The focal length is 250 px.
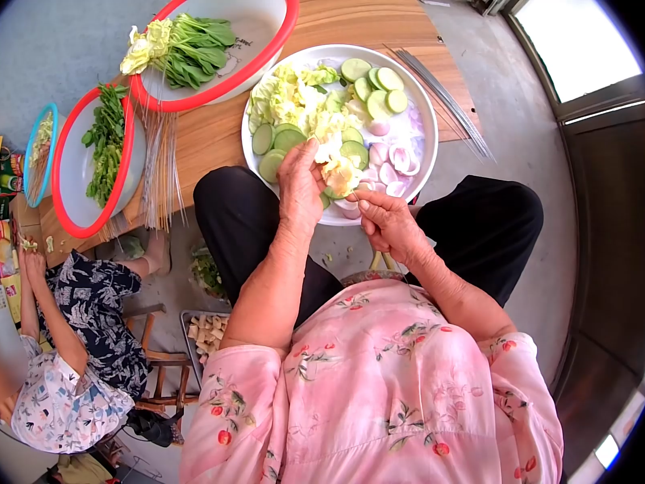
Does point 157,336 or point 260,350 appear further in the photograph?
point 157,336

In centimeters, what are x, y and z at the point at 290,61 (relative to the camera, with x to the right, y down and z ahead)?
(-5.4, -34.0, 37.5)

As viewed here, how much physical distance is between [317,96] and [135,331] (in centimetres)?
119.1

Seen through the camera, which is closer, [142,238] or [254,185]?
[254,185]

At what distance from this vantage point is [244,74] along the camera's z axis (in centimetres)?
30.7

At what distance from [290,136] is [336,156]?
0.107m

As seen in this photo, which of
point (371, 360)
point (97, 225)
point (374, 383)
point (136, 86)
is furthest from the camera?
point (97, 225)

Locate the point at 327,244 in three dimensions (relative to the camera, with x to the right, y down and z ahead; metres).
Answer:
(0.017, 0.009, 0.773)

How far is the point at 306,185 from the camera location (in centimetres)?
31.9

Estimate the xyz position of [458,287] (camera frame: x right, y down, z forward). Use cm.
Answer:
(19.2, 6.4, 30.5)

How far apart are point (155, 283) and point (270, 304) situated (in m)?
0.824

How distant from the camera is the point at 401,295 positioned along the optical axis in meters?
0.347

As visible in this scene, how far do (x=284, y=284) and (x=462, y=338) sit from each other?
0.751 feet

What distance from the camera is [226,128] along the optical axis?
43.5cm

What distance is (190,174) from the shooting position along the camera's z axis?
456mm

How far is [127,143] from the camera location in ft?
1.108

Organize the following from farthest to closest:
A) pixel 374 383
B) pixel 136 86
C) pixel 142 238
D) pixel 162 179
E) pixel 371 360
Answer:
pixel 142 238 > pixel 162 179 > pixel 136 86 > pixel 371 360 > pixel 374 383

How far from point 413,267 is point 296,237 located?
169 mm

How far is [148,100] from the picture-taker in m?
0.317

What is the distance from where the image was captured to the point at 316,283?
0.385m

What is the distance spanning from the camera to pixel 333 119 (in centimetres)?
39.1

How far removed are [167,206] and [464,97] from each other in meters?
0.683

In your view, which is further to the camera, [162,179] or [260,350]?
[162,179]
